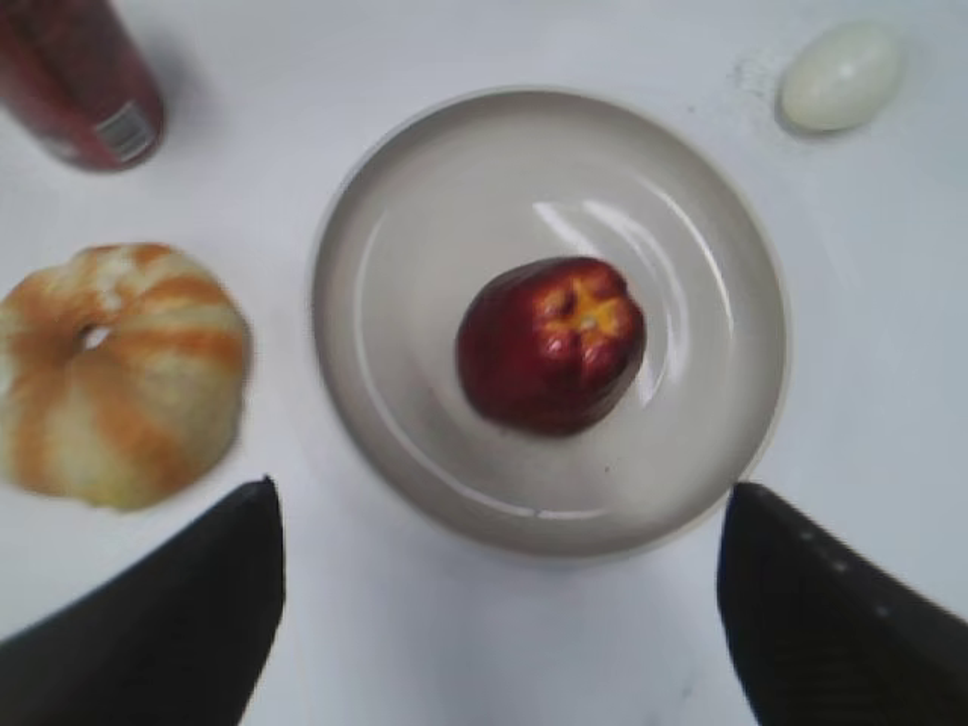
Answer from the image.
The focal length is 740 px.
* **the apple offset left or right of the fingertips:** 0.8 inches to the right.
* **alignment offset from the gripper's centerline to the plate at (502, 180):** 0.1 inches to the right; 0.9 inches up.
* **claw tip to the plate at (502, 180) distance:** 9.5 inches.
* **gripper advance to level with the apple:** 5.9 inches.
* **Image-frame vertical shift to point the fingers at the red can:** Up.
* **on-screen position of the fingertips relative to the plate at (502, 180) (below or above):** Below.
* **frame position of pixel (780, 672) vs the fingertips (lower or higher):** Lower.
